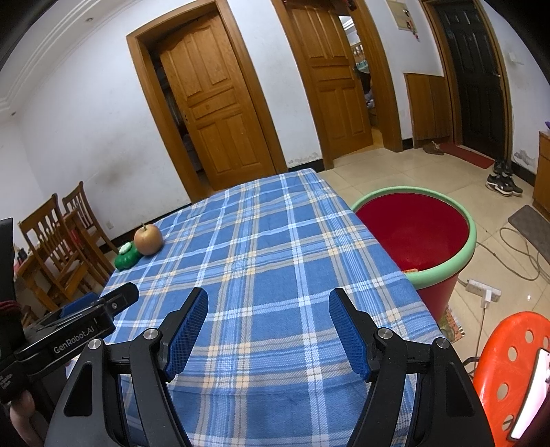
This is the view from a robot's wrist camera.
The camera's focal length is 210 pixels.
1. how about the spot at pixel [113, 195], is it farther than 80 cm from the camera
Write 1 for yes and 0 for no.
1
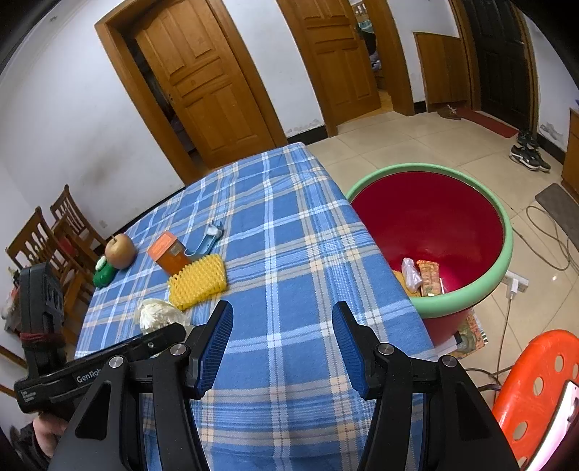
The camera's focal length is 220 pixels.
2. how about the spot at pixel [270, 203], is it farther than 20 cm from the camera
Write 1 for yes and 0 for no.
1
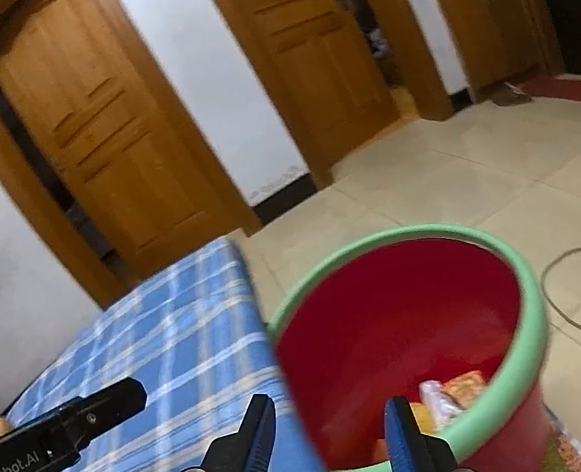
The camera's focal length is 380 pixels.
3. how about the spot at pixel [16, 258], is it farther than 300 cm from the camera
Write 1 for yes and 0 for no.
0
